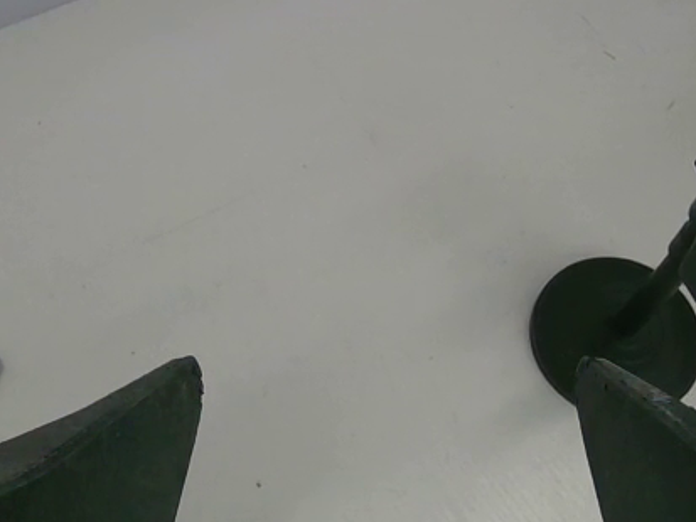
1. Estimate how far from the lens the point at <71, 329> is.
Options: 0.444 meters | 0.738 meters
0.444 meters
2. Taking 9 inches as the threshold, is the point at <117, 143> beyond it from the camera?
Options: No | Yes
Yes
